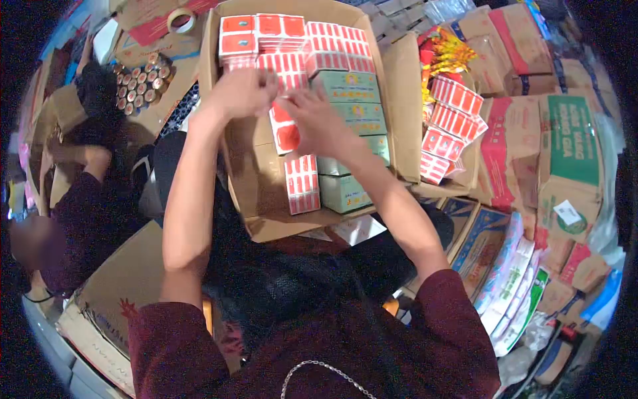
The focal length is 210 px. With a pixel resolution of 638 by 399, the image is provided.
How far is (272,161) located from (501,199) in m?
0.881

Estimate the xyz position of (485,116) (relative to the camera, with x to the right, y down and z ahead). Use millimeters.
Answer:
(650, -329, 549)

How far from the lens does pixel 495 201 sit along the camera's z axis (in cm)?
63.5

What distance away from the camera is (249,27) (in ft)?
0.955

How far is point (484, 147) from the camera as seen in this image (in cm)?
51.1

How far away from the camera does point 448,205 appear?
2.744 feet

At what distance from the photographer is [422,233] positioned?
0.960 feet

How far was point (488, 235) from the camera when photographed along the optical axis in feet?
2.022

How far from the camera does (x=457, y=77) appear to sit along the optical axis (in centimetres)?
39.3

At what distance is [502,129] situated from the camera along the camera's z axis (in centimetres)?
46.8

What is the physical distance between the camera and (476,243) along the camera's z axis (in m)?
0.652

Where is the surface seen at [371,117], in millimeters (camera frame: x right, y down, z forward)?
(112, -179, 406)

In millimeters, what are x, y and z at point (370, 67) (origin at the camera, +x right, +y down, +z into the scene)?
(118, -305, 389)
